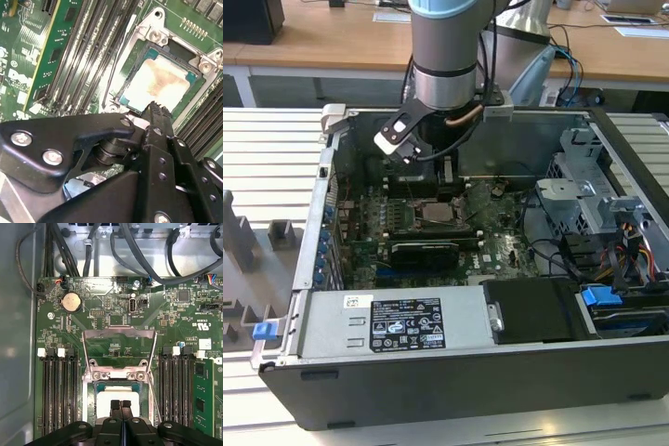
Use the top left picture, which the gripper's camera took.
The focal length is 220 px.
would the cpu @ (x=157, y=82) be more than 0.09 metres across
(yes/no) No.
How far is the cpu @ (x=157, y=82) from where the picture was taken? About 17.3 centimetres from the camera.
